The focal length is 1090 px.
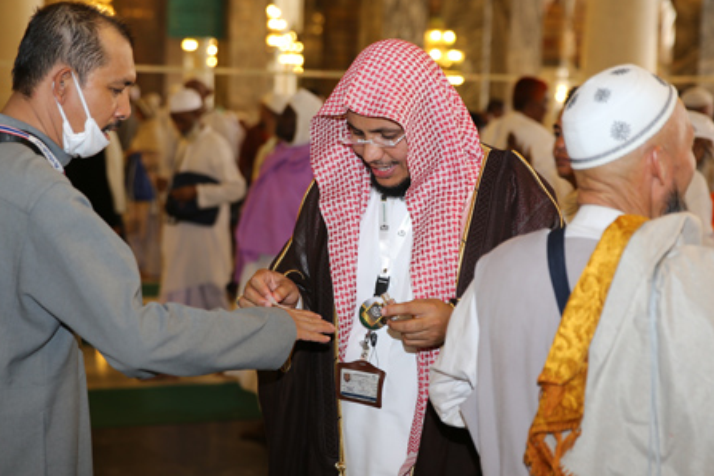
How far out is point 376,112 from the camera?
2.76 meters

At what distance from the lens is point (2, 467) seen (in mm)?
2158

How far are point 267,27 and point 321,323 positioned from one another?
48.9ft

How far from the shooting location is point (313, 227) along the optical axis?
3043 millimetres

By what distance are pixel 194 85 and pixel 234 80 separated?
21.6 feet

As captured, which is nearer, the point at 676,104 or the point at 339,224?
the point at 676,104

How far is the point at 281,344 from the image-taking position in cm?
243

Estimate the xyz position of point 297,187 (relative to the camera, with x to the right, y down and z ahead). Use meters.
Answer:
(-0.36, -0.30, 6.60)

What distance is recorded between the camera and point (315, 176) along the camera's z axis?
3.08 m

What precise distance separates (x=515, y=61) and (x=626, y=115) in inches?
629

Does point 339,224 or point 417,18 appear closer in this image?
point 339,224

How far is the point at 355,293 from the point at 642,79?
3.83 ft

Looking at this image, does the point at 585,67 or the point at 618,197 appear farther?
the point at 585,67

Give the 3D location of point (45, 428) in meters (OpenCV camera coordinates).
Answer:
(-0.63, 0.39, 2.21)

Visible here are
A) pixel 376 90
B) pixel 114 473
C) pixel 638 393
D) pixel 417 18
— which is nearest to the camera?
pixel 638 393

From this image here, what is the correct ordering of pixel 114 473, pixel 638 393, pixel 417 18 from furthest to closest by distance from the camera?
pixel 417 18, pixel 114 473, pixel 638 393

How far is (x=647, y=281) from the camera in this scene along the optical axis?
179cm

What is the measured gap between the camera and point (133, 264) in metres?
2.21

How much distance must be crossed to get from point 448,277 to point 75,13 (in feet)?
3.61

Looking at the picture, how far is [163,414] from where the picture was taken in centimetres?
676

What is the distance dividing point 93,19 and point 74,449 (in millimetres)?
913

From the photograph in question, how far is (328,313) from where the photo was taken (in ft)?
9.80

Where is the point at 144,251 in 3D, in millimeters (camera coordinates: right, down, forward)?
(-2492, 160, 12789)
